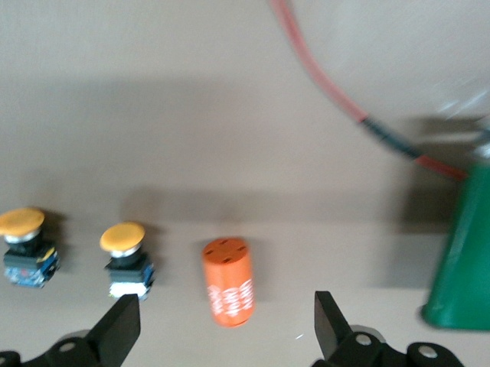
Work out how far the gripper fingertips are from the orange cylinder at 229,280. Round it. Answer: It's 4 inches.
